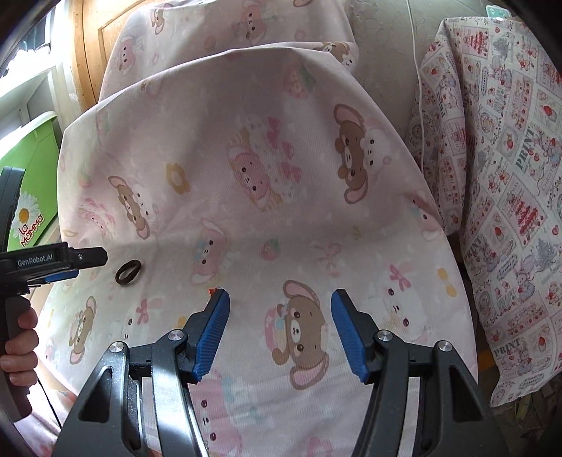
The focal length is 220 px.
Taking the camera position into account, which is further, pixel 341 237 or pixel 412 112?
pixel 412 112

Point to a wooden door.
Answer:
(91,52)

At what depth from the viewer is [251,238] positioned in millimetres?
244

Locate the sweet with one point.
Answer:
[211, 289]

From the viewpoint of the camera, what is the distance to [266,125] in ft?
0.547

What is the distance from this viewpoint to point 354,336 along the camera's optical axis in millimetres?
78

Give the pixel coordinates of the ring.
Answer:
[128,273]

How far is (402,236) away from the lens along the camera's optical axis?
221 mm

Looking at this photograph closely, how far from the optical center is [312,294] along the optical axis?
0.191 metres

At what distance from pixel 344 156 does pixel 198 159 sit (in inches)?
5.35

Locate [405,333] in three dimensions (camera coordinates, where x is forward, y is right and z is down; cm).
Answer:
(15.0, 10.8, 8.3)

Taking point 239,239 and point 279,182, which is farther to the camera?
point 239,239

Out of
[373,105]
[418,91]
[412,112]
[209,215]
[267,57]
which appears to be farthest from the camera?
[412,112]

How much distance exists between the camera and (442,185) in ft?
0.824

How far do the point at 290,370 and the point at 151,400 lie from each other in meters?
0.128

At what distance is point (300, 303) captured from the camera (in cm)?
18.6

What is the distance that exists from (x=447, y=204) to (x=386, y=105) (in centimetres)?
19.7

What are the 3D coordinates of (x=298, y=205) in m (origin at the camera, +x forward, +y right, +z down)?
(0.219, 0.017, -0.033)

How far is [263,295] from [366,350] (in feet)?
0.445

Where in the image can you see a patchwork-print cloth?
(509, 210)

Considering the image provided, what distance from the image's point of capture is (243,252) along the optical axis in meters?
0.235
